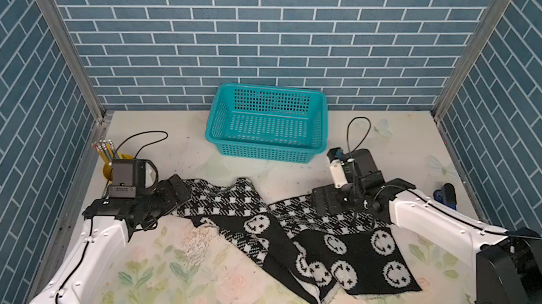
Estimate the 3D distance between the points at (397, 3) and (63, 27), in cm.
93.0
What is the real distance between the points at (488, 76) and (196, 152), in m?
0.880
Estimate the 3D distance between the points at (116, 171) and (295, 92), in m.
0.669
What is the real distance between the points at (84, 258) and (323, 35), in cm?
84.6
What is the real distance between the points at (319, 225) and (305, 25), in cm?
56.2
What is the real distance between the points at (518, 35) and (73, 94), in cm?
125.8
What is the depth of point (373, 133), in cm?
118.9
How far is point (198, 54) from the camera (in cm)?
109.5
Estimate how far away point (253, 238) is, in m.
0.903
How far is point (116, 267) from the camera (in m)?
0.891
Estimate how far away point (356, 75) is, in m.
1.150
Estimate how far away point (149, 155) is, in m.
1.113
